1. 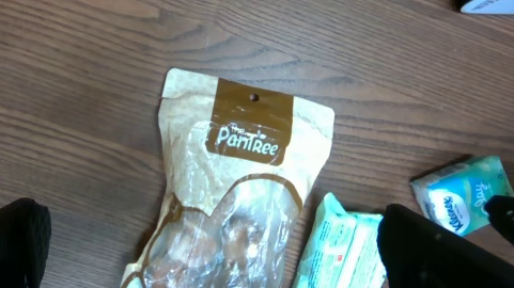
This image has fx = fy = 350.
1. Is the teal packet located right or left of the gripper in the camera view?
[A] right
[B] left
[A]
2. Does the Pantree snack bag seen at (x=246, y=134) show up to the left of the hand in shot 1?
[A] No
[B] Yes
[A]
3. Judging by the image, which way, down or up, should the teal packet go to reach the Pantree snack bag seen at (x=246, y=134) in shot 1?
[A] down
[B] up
[B]
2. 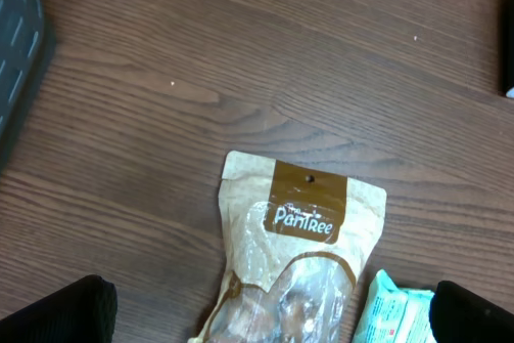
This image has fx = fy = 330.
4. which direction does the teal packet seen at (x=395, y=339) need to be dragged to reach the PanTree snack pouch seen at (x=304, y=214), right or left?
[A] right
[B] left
[B]
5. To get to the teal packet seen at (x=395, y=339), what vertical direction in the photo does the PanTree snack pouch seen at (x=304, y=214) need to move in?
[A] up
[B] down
[B]
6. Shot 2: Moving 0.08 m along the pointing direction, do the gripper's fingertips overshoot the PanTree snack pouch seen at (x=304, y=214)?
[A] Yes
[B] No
[B]
